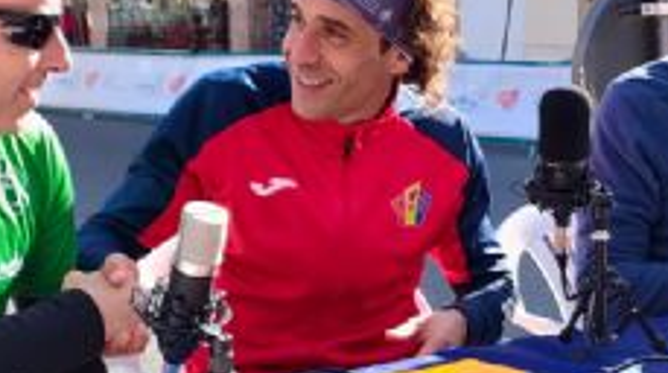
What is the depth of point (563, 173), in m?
2.279
